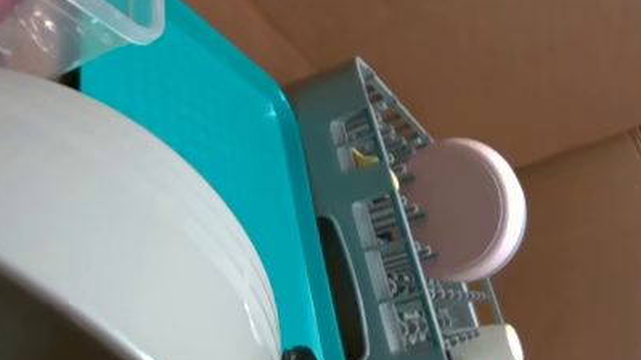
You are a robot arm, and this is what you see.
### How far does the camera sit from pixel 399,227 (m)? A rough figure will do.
0.53 m

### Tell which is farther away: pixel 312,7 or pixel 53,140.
pixel 312,7

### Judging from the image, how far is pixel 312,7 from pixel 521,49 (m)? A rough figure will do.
0.36 m

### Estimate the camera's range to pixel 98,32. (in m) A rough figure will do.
0.21 m

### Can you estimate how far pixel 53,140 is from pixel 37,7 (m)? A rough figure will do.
0.15 m

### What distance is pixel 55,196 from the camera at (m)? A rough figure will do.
0.06 m

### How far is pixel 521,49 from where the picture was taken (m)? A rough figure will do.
0.84 m

